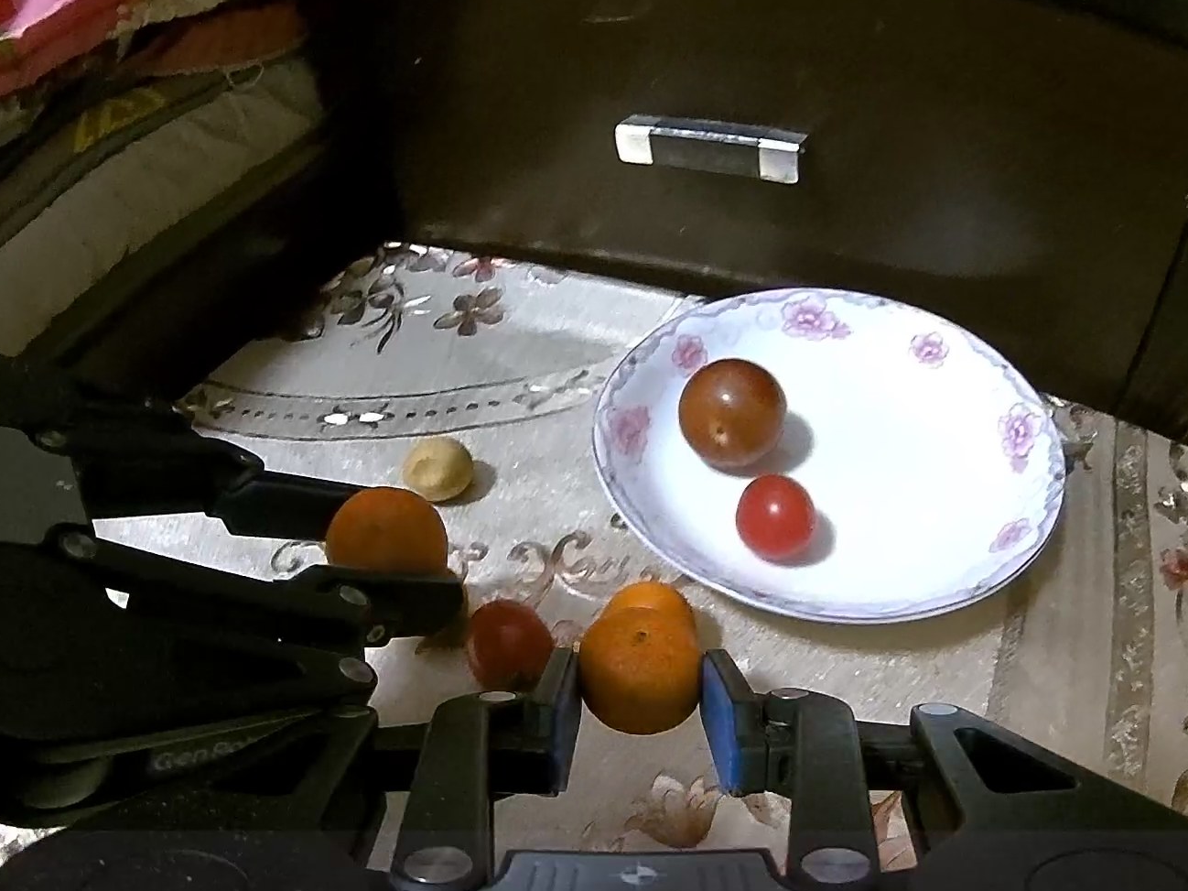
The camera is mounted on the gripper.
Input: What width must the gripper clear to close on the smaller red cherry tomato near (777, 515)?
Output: 2.7 cm
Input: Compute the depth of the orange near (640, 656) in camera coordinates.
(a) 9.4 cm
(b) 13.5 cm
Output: b
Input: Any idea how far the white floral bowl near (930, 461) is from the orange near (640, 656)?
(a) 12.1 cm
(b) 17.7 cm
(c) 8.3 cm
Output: b
